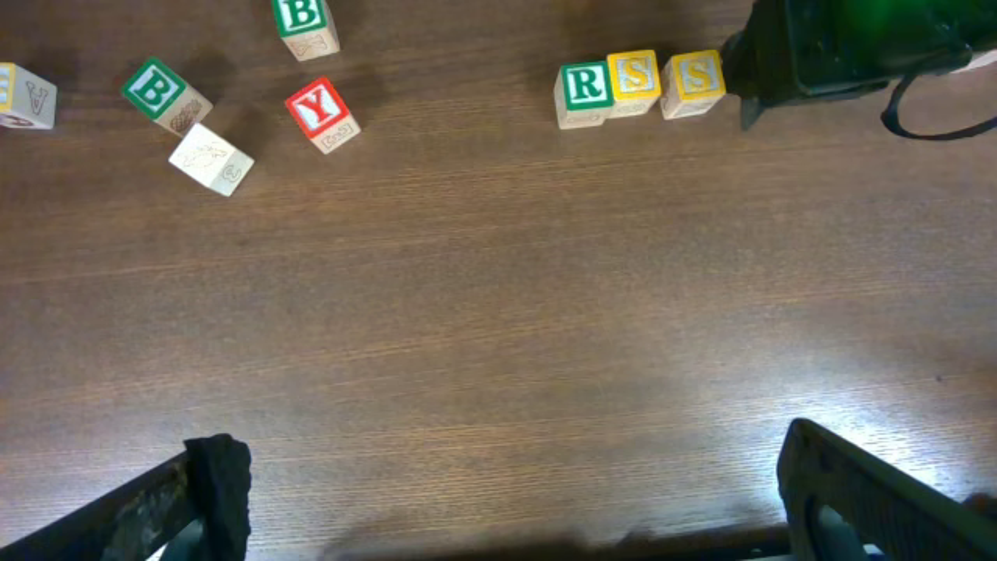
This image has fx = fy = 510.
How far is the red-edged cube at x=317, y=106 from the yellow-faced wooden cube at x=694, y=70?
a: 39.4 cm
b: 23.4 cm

b

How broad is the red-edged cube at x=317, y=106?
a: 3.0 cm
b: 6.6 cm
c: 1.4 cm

a

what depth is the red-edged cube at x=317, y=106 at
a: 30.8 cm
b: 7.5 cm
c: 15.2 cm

a

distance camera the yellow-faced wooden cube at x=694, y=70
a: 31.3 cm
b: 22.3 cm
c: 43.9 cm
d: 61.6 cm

a

